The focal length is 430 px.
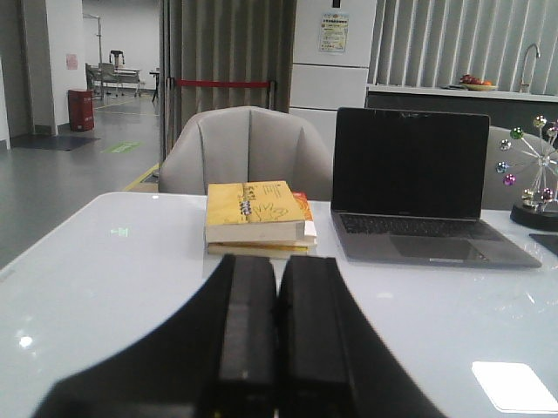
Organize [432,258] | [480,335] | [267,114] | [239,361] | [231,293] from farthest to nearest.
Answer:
[267,114] → [432,258] → [480,335] → [231,293] → [239,361]

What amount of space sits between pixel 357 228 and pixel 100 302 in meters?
0.437

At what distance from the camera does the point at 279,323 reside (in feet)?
0.297

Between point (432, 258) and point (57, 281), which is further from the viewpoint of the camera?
point (432, 258)

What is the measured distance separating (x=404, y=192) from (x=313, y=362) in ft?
2.667

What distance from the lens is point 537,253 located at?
725 millimetres

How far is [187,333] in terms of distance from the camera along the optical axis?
0.080 metres

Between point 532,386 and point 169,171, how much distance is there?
888 mm

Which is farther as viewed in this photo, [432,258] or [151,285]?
[432,258]

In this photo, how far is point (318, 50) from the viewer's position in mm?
3206

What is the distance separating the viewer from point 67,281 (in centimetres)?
56.1

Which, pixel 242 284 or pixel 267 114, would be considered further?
pixel 267 114

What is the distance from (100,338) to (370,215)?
0.541 m

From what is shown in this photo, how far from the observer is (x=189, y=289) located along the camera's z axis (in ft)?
1.832

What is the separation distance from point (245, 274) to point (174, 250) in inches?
23.04

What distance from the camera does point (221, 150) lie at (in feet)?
3.907

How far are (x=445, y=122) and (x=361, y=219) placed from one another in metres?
0.251

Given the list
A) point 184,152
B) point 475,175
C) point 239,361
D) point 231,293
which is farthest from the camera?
point 184,152

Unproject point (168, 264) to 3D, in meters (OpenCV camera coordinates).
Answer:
(-0.161, 0.108, 0.621)

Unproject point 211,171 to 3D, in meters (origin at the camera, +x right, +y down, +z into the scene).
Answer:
(-0.188, -0.049, 1.174)

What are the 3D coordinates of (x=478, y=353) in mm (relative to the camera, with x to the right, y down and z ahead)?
(212, 175, 460)

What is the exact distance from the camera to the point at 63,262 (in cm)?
61.2

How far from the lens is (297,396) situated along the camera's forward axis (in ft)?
0.227
